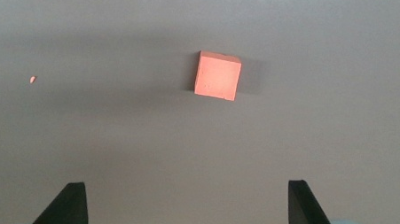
> Tell the distance of the fingers tips to the orange block at column 218, row 75.
A) 18 cm
B) 143 cm
C) 37 cm
D) 72 cm
C)
